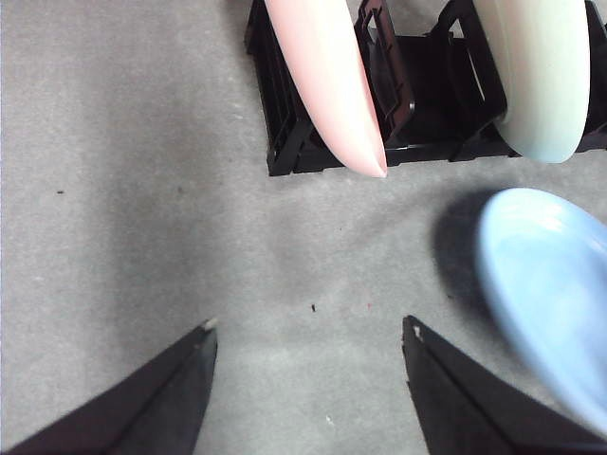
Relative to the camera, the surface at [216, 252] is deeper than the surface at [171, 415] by 20.2 centimetres.
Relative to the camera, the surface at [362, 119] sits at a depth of 22.5 centimetres.
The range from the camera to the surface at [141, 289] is 27.4 centimetres.
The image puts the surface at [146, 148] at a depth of 30.1 centimetres.
